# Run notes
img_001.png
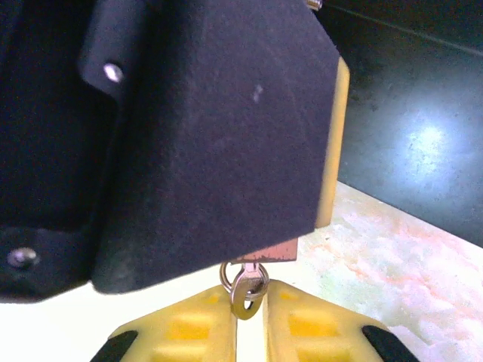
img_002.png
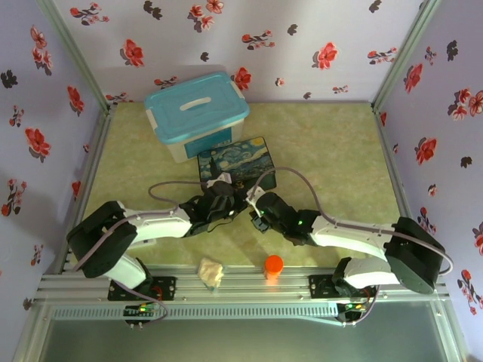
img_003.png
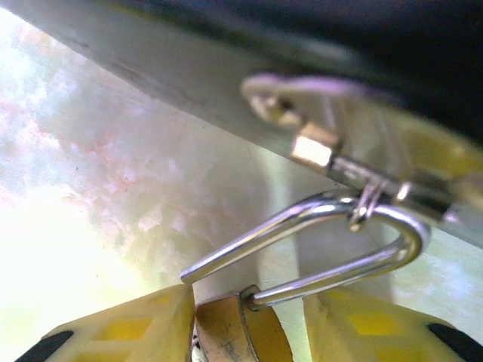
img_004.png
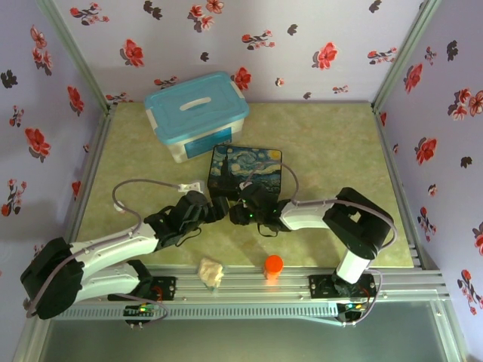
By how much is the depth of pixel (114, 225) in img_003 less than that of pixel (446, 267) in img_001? 5.2 centimetres
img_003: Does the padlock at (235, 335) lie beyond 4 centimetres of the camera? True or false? True
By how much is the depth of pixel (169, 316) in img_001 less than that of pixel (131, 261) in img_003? 5.6 centimetres
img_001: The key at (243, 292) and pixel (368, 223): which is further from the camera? Pixel (368, 223)
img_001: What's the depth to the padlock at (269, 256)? Around 8.0 centimetres
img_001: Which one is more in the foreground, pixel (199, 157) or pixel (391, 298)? Pixel (199, 157)
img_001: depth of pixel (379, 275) Around 17.9 centimetres
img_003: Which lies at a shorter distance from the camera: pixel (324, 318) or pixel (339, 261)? Pixel (324, 318)
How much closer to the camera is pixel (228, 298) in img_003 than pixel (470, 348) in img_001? 7.9 centimetres
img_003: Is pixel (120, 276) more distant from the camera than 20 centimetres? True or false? False
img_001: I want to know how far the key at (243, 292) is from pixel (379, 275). Around 13.3 centimetres
